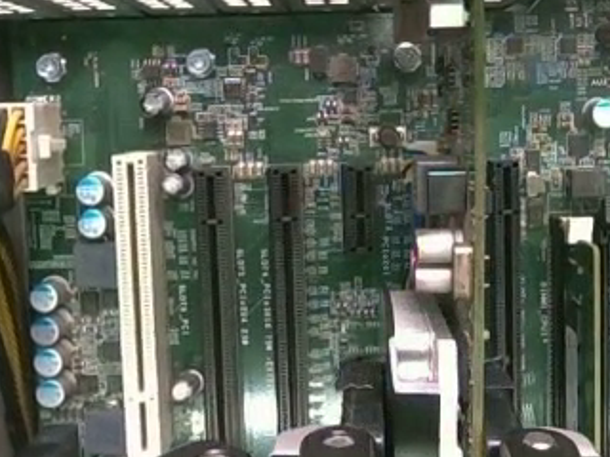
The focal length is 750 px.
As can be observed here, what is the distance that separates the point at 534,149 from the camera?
21.1 centimetres

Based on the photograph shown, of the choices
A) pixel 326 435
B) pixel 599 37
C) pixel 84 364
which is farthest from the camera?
pixel 84 364

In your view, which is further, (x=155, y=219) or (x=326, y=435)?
(x=155, y=219)

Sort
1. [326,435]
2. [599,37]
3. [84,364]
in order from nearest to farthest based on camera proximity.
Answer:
[326,435] → [599,37] → [84,364]

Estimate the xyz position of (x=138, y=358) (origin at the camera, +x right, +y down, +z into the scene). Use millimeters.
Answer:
(-45, 35, 214)

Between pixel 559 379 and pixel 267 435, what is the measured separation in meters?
0.087

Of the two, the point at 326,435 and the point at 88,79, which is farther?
the point at 88,79

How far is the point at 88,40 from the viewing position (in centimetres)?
21.3

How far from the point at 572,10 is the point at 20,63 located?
15.8 centimetres

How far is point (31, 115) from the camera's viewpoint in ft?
0.640

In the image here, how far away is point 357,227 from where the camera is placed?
0.687 ft

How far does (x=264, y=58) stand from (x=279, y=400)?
0.099m

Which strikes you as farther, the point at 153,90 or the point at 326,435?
the point at 153,90

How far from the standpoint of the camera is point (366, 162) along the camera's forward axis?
214 millimetres

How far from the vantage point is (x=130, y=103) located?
21.6 centimetres

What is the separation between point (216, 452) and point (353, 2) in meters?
0.126

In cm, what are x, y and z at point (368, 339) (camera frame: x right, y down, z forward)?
(1.9, 3.2, 22.2)

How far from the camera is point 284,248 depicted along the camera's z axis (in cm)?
21.6

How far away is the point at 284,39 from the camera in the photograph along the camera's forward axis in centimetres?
21.0

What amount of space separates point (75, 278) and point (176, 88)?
6.1cm

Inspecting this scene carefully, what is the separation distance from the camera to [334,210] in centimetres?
21.7

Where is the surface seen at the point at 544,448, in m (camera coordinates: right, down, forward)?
(0.034, 0.031, 0.107)

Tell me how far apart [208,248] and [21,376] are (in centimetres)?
6.2
